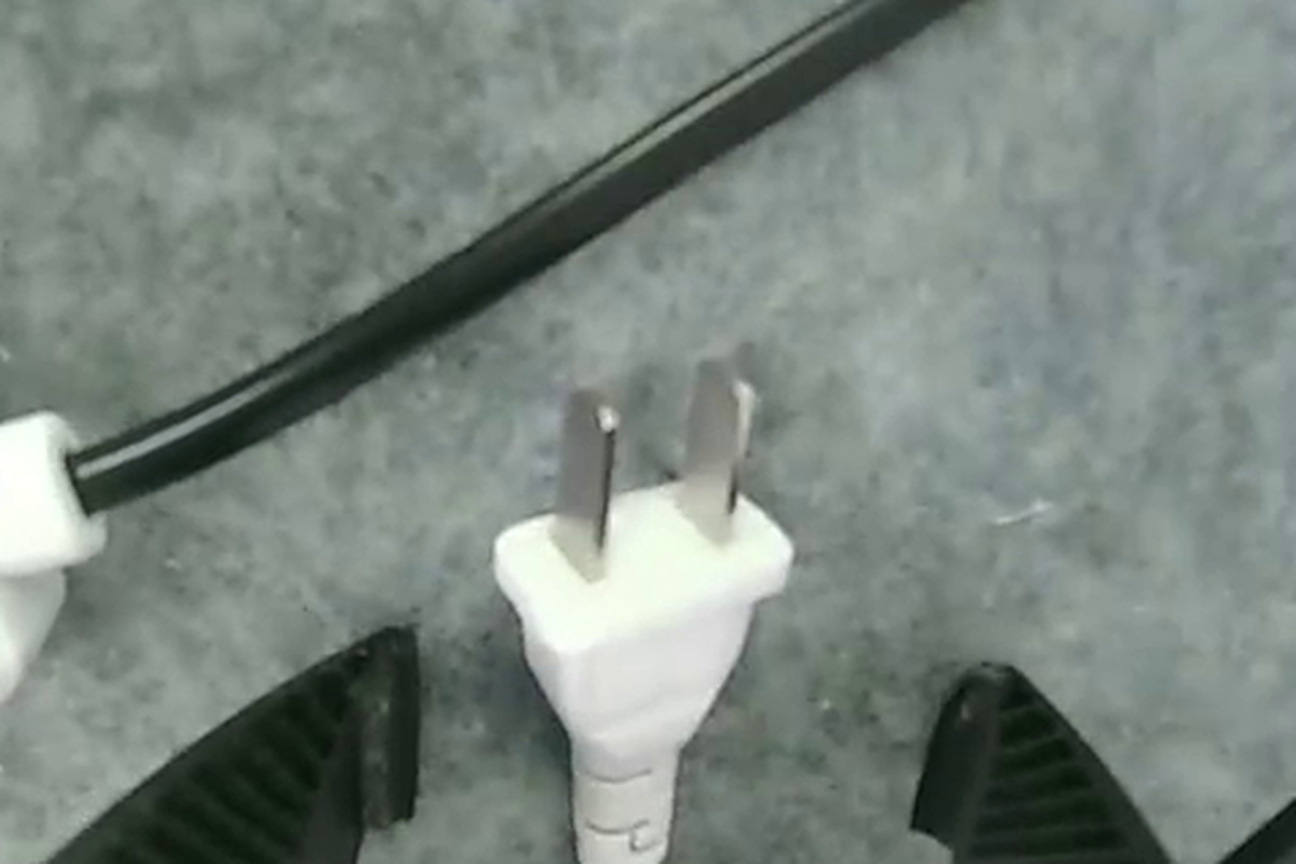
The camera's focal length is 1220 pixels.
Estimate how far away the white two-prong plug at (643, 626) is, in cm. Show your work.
Physical size ≈ 2.3 cm
Opposite edges: (527, 657), (779, 592)
Apparent size = √((779 − 527)² + (657 − 592)²) = 260 px
Depth = focal length × physical size ÷ apparent size = 1220 × 2.3 ÷ 260 = 10.8 cm
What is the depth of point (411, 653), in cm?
11.7
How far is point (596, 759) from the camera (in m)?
0.113
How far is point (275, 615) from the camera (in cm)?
11.4
